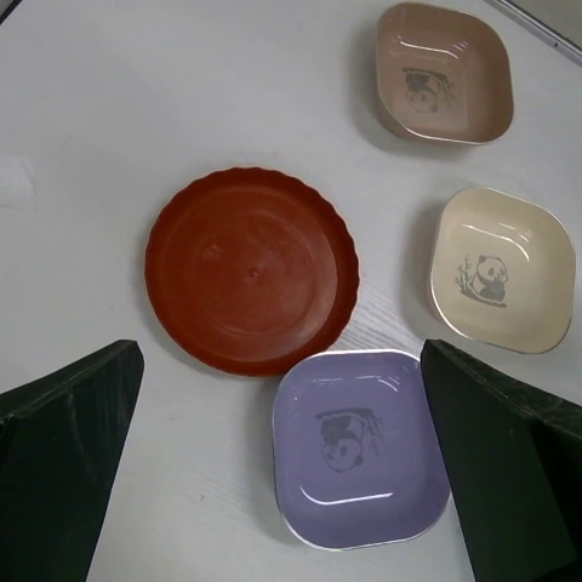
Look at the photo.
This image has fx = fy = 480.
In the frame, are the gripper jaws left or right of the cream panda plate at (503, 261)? left
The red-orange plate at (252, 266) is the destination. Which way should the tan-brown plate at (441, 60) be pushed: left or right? left
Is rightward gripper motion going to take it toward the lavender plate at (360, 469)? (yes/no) yes
